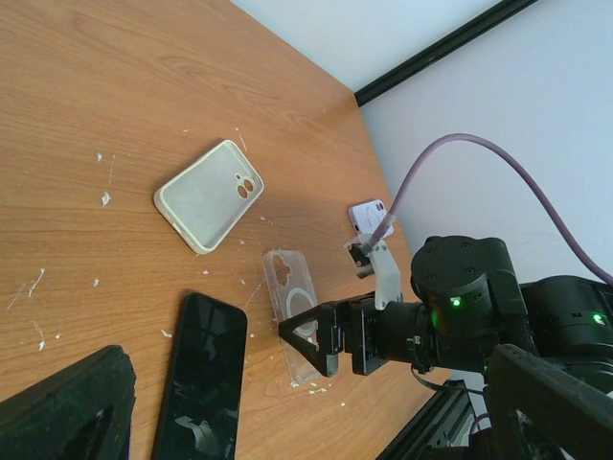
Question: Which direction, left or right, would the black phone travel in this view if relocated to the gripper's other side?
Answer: right

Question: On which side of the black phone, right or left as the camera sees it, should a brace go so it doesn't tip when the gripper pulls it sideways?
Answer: right

